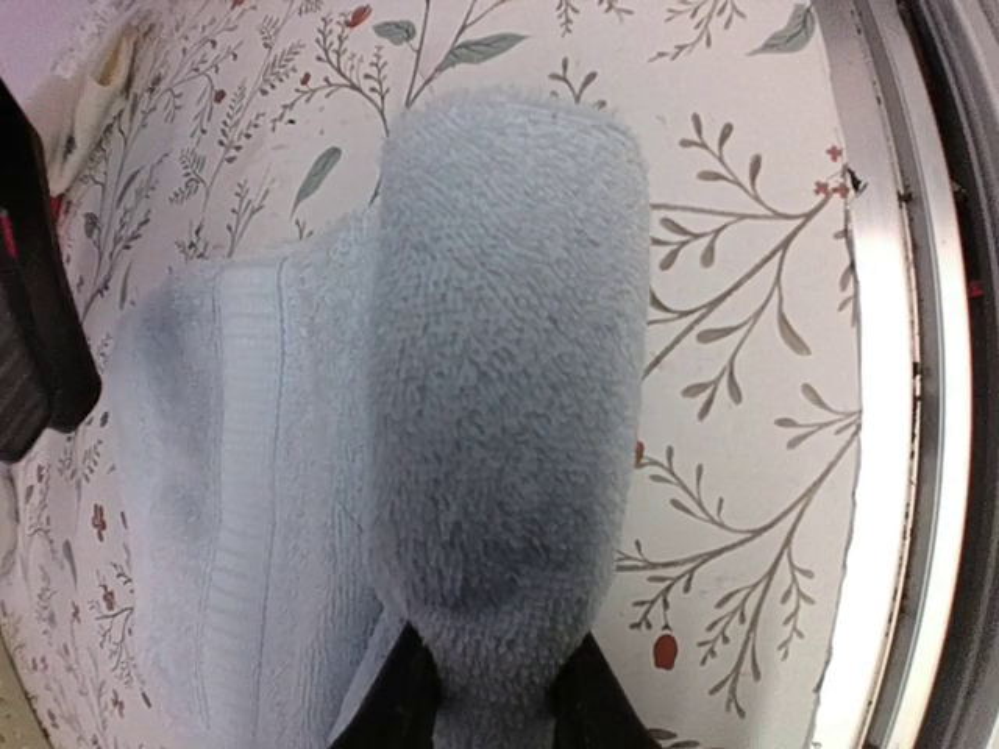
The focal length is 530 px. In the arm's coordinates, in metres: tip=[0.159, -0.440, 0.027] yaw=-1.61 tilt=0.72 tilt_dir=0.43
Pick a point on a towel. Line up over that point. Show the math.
Towel: at (465, 350)
Where the gripper would land: (496, 636)
Error right in the image: about 0.006 m (as if seen from straight overhead; perspective puts the point's pixel left of the landing spot)
Error up in the image: about 0.050 m
Image right, in the arm's axes = (cos(yaw), sin(yaw)) = (cos(-1.61), sin(-1.61)) = (-0.039, -0.999)
Image up, in the arm's axes = (-sin(yaw), cos(yaw)) = (0.999, -0.039)
Move = error right * image right + error up * image up = 0.006 * (-0.039, -0.999) + 0.050 * (0.999, -0.039) = (0.050, -0.008) m
Target = tip + move = (0.159, -0.440) + (0.050, -0.008) = (0.209, -0.448) m
Length of the move = sqrt(0.050^2 + (-0.008)^2) = 0.051 m
Lined up before moving (within 0.02 m)? 0.051 >= 0.02, so no
